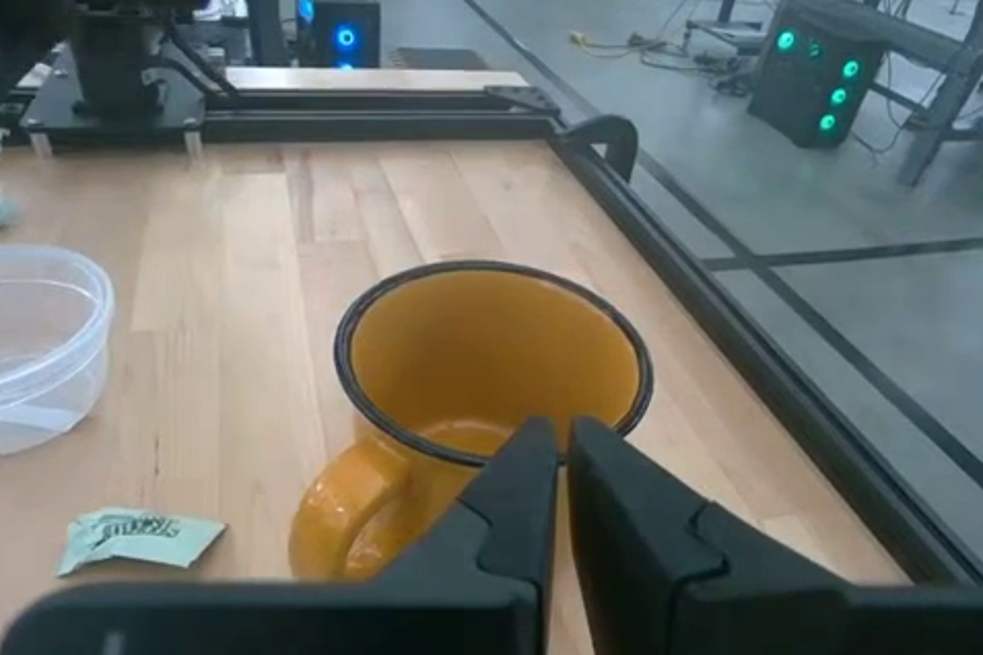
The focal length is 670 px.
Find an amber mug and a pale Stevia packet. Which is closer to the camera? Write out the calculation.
Amber mug: at (481, 345), depth: about 28.8 cm
Pale Stevia packet: at (110, 532), depth: about 26.1 cm
Comparison: 26.1 < 28.8
Closer to the camera: pale Stevia packet
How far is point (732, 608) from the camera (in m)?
0.05
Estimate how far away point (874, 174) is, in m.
3.02
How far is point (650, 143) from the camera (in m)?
3.04
